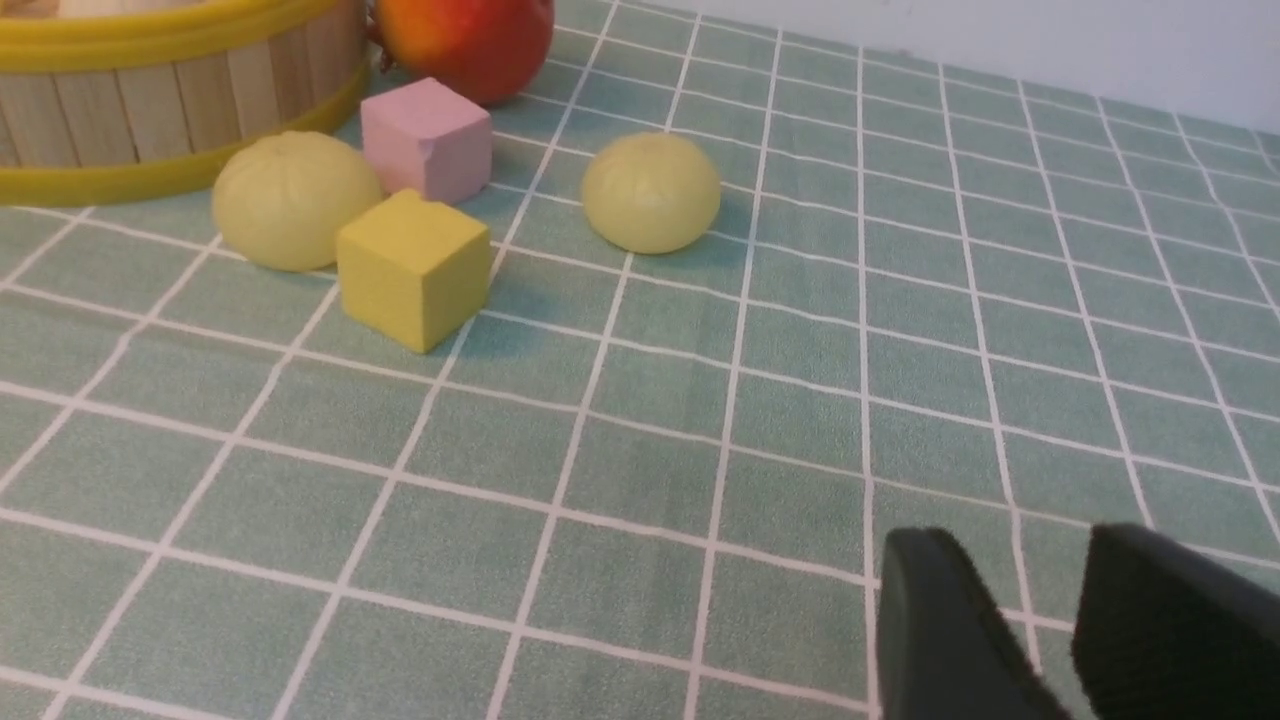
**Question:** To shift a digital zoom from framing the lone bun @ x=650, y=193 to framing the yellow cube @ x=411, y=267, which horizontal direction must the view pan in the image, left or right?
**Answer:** left

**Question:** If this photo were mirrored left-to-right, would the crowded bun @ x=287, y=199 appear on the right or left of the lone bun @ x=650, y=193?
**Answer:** right

